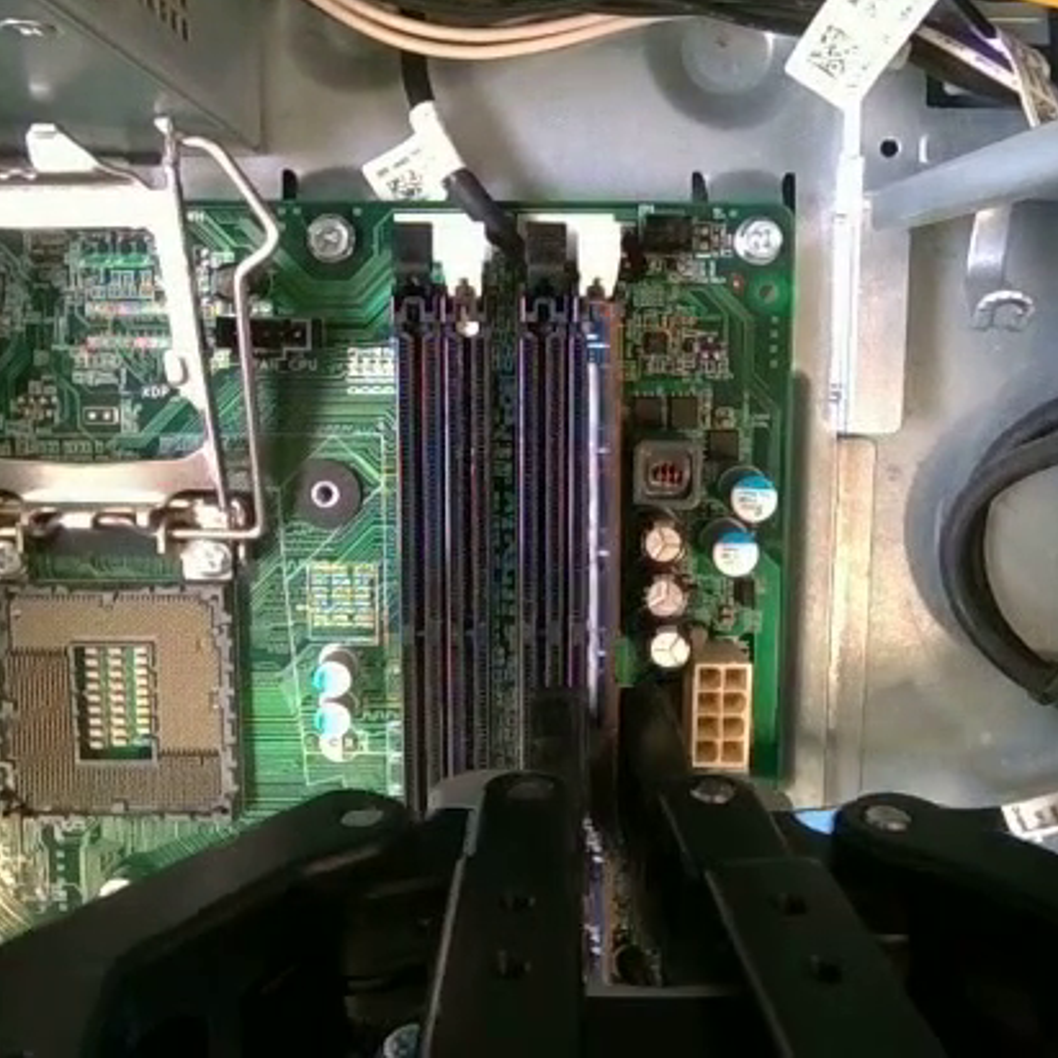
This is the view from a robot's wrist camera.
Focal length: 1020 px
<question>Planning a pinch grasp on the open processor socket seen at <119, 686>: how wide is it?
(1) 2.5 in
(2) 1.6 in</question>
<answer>(2) 1.6 in</answer>
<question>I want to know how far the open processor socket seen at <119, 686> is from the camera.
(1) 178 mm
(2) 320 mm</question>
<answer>(1) 178 mm</answer>
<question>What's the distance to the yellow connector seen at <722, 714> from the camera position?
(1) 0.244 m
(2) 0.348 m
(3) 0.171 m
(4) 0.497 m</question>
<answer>(3) 0.171 m</answer>
